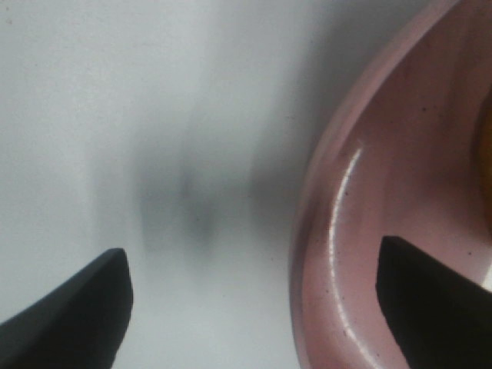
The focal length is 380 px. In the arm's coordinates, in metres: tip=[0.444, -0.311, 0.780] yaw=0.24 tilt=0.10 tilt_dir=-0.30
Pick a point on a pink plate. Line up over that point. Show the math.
Pink plate: pixel (392, 171)
Spot straight below the gripper: (241, 237)
Error right in the picture ≈ 0.051 m
Error up in the picture ≈ 0.026 m
Picture right, in the arm's axes = (cos(yaw), sin(yaw)) = (cos(0.24), sin(0.24)) = (0.971, 0.238)
Picture up, in the arm's axes = (-sin(yaw), cos(yaw)) = (-0.238, 0.971)
Move = error right · picture right + error up · picture up = 0.051 · (0.971, 0.238) + 0.026 · (-0.238, 0.971) = (0.043, 0.037) m
Goal = tip + move = (0.444, -0.311) + (0.043, 0.037) = (0.487, -0.274) m
Length of the move = √(0.043² + 0.037²) = 0.057 m
Lined up already (within 0.02 m)? 0.057 ≥ 0.02, so no
